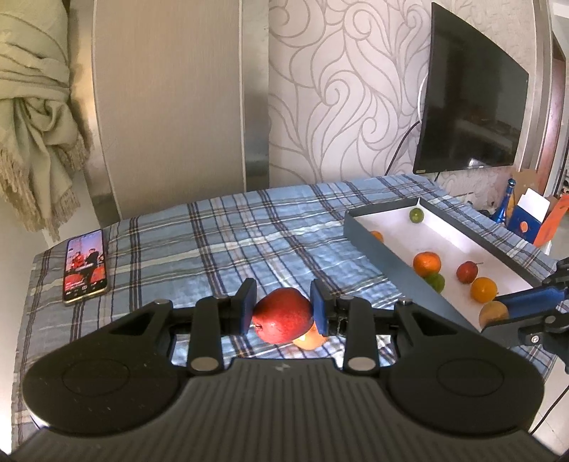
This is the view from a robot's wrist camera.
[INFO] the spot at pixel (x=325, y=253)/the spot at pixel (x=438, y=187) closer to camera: The spot at pixel (x=325, y=253)
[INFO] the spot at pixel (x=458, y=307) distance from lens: 26.5 centimetres
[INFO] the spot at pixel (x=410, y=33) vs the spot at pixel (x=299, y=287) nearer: The spot at pixel (x=299, y=287)
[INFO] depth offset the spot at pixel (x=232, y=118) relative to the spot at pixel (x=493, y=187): -67.0 centimetres
